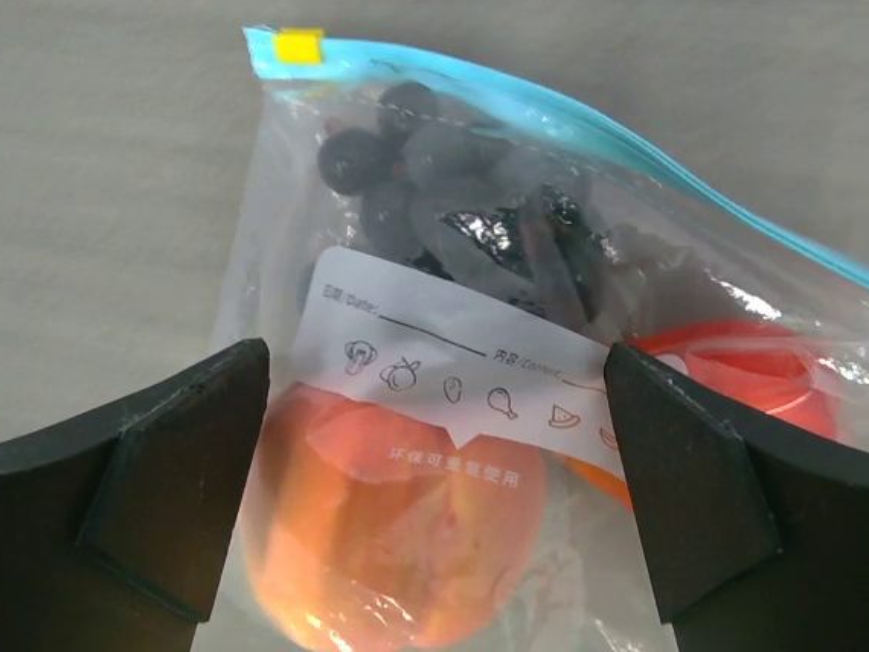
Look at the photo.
(1) If a text caption were centered exactly between the teal zip strip and the yellow zip slider, on which side of the caption would the yellow zip slider be: right or left? Return JSON.
Solution: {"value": "left"}
(2) If the left half of the photo were blacked out, could you still see the yellow zip slider? Return JSON.
Solution: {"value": "no"}
